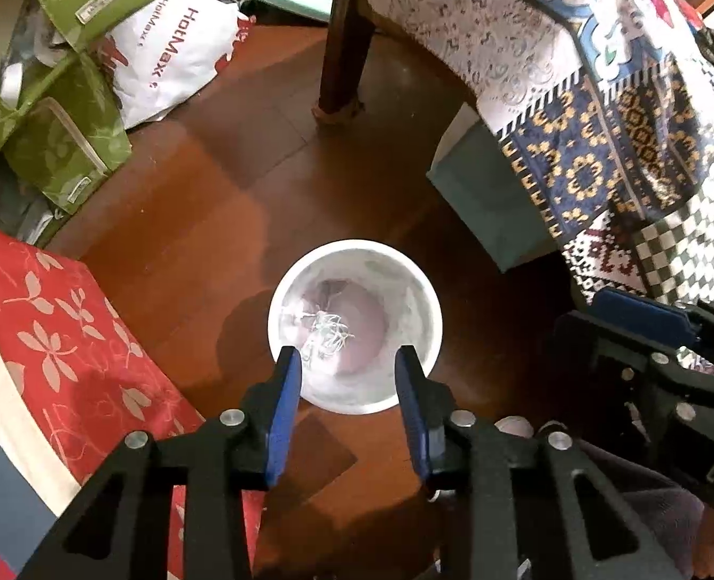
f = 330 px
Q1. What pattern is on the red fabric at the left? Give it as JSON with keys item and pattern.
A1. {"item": "red fabric", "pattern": "pale leaves"}

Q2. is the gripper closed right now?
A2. No, its two fingers are spread apart.

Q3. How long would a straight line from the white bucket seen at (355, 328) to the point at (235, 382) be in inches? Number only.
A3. 8.4

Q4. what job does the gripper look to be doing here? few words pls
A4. picking up or dropping string-like scraps at a bin

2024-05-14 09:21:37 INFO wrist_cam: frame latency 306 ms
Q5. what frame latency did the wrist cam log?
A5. The wrist cam logged a frame latency of 306 ms.

